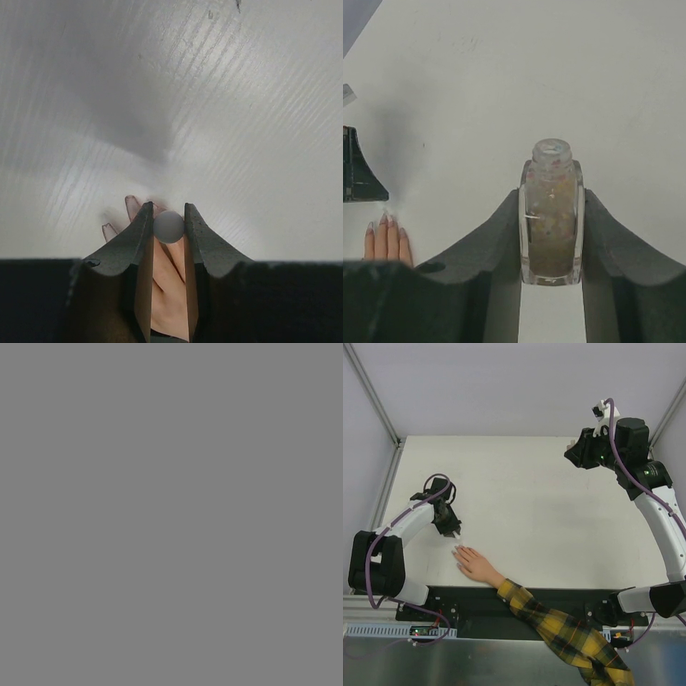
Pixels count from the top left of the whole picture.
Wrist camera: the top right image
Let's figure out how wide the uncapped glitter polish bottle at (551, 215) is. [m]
0.021 metres
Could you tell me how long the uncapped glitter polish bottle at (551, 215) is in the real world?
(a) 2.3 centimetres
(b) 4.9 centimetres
(b)
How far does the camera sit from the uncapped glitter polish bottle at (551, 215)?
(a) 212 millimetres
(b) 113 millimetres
(b)
